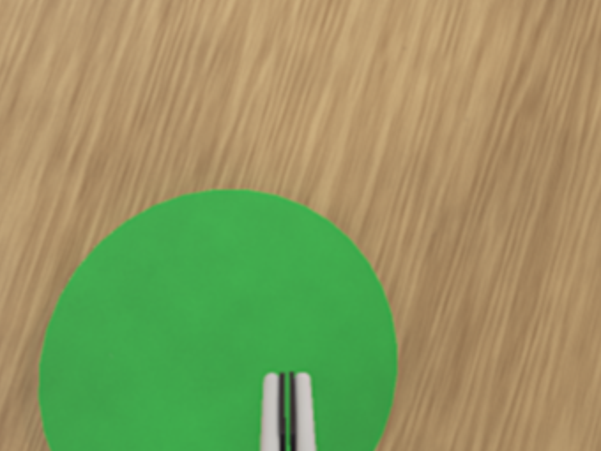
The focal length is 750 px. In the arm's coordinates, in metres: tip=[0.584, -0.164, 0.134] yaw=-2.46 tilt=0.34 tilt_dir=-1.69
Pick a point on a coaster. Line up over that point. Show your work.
Coaster: pixel (200, 358)
Going straight down, the gripper lands at: (233, 348)
Error right in the picture ≈ -0.010 m
Error up in the picture ≈ -0.002 m
Picture right, in the arm's axes = (cos(yaw), sin(yaw)) = (cos(-2.46), sin(-2.46)) = (-0.777, -0.630)
Picture up, in the arm's axes = (-sin(yaw), cos(yaw)) = (0.630, -0.777)
Move = error right · picture right + error up · picture up = -0.010 · (-0.777, -0.630) + (-0.002) · (0.630, -0.777) = (0.007, 0.008) m
Goal = tip + move = (0.584, -0.164) + (0.007, 0.008) = (0.591, -0.156) m
Length of the move = √(0.007² + 0.008²) = 0.011 m
Lined up to begin with (within 0.02 m)? 0.011 < 0.02, so yes
